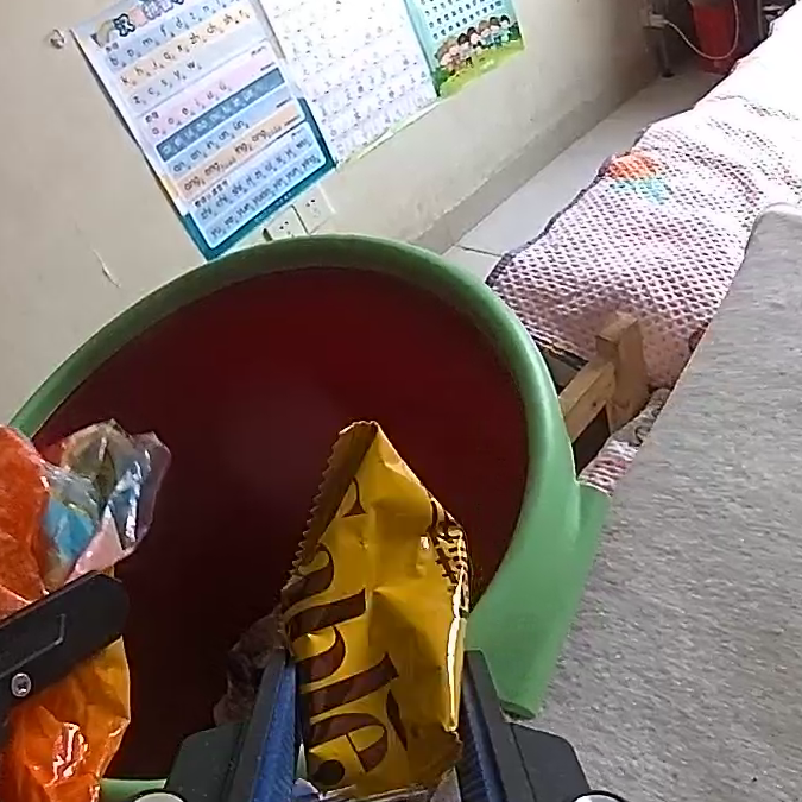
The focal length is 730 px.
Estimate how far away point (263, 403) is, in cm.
32.5
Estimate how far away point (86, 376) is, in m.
0.305
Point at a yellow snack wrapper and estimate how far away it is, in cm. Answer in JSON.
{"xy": [378, 578], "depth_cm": 11.5}
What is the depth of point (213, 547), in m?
0.337
